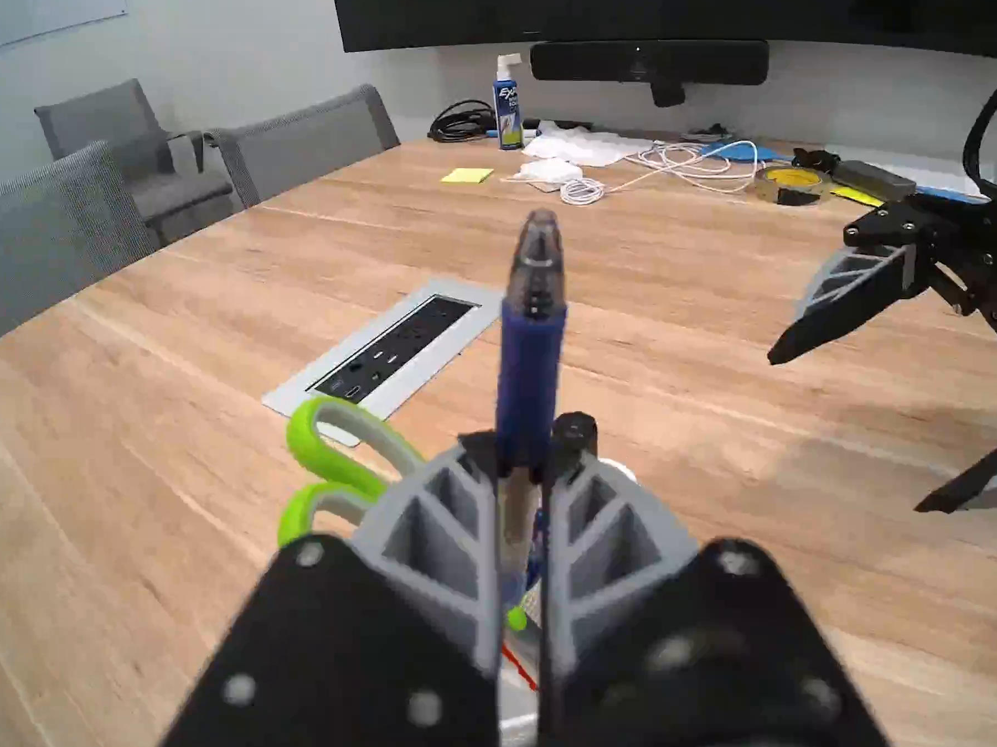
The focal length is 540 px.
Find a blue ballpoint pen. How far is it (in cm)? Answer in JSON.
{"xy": [536, 305], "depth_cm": 8.4}
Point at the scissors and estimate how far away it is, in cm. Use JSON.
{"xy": [349, 488], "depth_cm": 17.2}
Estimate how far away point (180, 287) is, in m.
0.677
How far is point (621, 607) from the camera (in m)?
0.071
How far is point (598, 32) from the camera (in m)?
1.017
